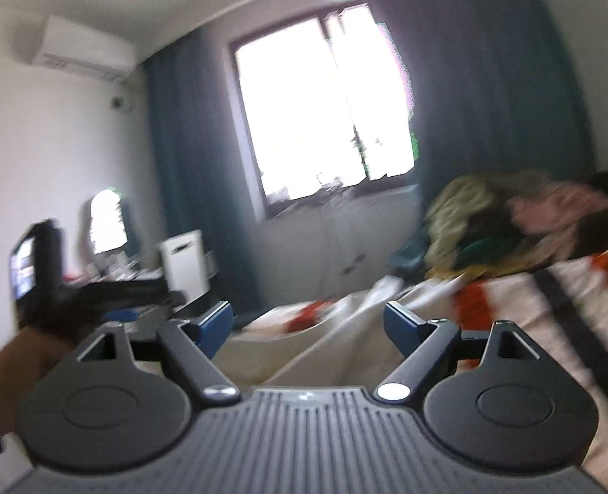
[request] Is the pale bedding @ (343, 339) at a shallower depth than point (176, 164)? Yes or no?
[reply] Yes.
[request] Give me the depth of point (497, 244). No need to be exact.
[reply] Roughly 117 cm.
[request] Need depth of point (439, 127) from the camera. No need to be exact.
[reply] Roughly 153 cm.
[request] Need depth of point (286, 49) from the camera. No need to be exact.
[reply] Roughly 191 cm.
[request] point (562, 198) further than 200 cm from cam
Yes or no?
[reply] No.
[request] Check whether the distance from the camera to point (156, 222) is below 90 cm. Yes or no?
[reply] No.
